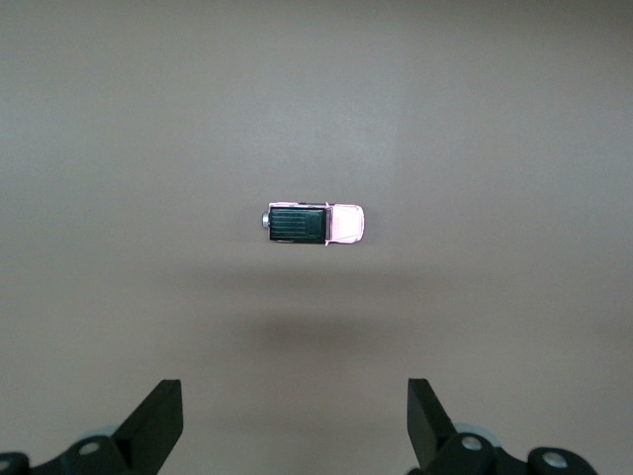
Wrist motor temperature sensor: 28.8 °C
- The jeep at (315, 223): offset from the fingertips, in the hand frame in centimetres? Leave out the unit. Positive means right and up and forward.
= (+0.4, +5.8, +31.9)
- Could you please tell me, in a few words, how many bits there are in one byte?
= Eight bits
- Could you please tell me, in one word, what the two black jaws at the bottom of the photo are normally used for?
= Gripping
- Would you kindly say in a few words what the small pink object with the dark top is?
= A toy car
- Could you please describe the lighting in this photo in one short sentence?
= The lighting is soft and rather dim, with faint shadows on the grey surface.
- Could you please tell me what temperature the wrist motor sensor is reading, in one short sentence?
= The wrist motor sensor is reading 28.8 °C.
